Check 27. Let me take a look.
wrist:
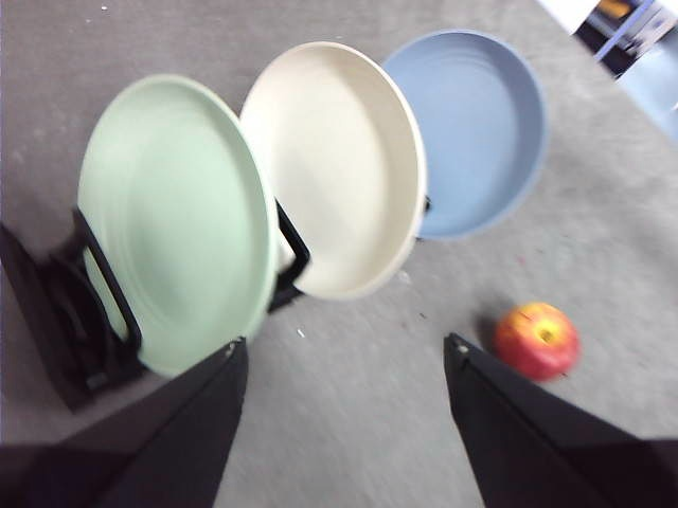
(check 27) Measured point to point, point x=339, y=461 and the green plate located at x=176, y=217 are 233 mm apart.
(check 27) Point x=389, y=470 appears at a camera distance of 400 mm.
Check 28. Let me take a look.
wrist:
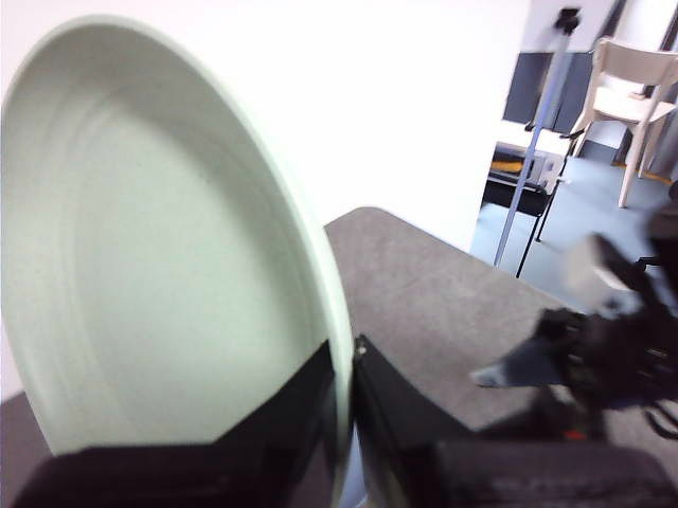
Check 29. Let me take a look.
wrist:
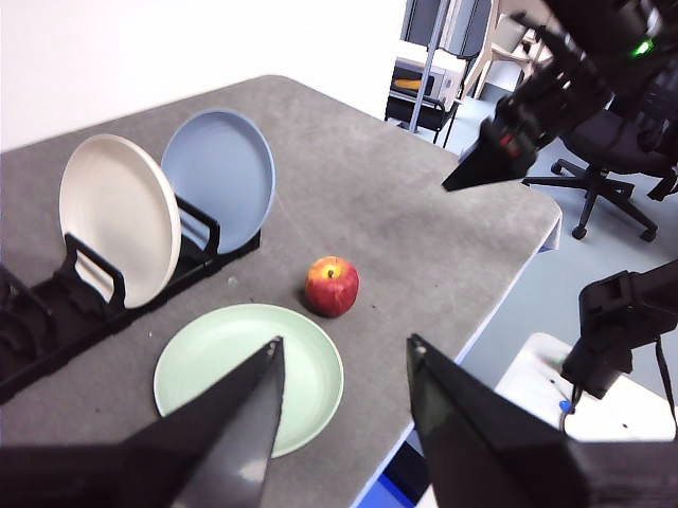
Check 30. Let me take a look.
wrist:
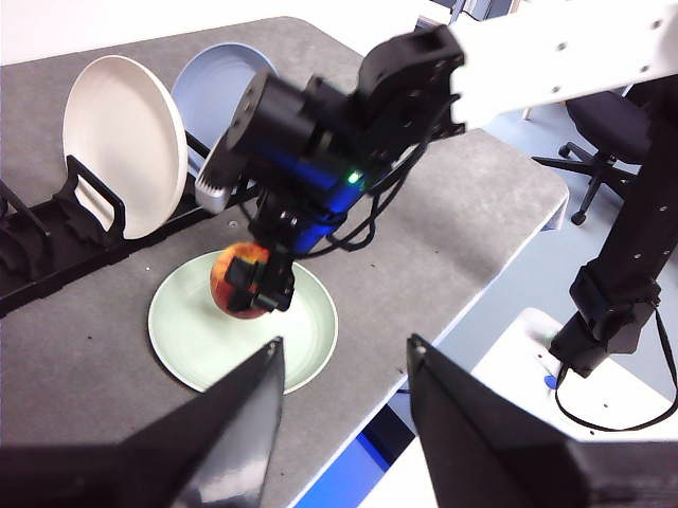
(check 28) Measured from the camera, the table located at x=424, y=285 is 958 mm away.
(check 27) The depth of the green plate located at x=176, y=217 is 350 mm.
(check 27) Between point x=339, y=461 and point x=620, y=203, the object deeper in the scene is point x=620, y=203.
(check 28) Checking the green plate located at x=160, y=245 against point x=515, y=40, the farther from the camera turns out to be point x=515, y=40.
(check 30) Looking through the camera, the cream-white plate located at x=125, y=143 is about 570 mm away.
